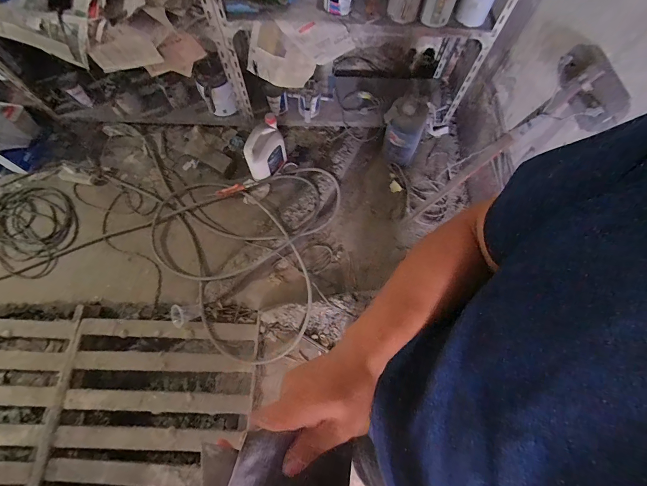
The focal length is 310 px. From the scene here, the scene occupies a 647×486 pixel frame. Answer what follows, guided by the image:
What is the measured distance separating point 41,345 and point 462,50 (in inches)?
104.03

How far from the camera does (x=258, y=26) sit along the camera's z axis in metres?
1.13

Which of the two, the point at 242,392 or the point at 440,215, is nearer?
the point at 242,392

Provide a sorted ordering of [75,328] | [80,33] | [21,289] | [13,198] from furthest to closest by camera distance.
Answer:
[13,198] → [21,289] → [75,328] → [80,33]

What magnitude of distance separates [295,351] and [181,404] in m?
0.49

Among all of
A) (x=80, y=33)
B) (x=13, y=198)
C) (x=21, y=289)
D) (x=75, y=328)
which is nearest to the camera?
(x=80, y=33)

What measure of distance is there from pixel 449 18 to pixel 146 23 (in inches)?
44.80

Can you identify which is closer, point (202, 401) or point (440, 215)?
point (202, 401)

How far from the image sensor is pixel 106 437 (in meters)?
1.20

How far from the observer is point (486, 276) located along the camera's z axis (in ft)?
1.02

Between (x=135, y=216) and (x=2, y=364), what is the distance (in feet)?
2.60

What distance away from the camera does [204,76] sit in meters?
1.40

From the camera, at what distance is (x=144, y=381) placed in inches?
57.39

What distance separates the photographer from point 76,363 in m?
1.28

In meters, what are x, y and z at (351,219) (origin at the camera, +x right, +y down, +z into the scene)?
(0.141, -0.115, 1.526)

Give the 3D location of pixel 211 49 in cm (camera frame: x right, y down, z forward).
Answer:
(-45.1, -78.0, 124.5)

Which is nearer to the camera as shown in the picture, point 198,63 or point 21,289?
point 198,63

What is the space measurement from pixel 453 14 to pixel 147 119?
156.4cm

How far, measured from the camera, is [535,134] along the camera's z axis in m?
0.95

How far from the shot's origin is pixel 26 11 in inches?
45.72

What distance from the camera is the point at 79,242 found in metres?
1.55

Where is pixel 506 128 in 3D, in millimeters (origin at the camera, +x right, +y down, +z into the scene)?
(743, -465, 1250)

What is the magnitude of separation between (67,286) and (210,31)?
4.344 ft
